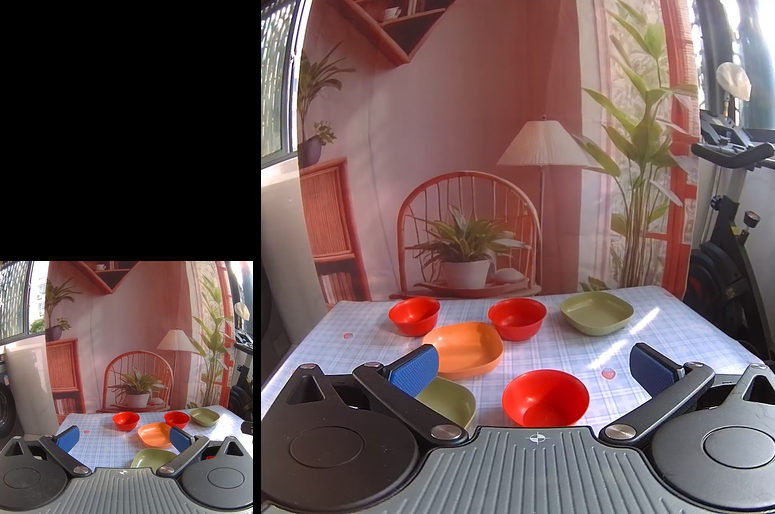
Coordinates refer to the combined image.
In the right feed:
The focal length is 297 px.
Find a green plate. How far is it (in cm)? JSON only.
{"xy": [597, 313], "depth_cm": 66.3}
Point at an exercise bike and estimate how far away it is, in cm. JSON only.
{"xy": [743, 236], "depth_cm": 74.8}
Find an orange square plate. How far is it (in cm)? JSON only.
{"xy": [465, 348], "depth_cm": 55.6}
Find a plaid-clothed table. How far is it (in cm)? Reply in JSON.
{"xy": [666, 336], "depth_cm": 56.4}
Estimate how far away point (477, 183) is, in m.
0.748
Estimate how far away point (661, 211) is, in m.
0.823
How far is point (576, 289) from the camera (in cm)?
91.3
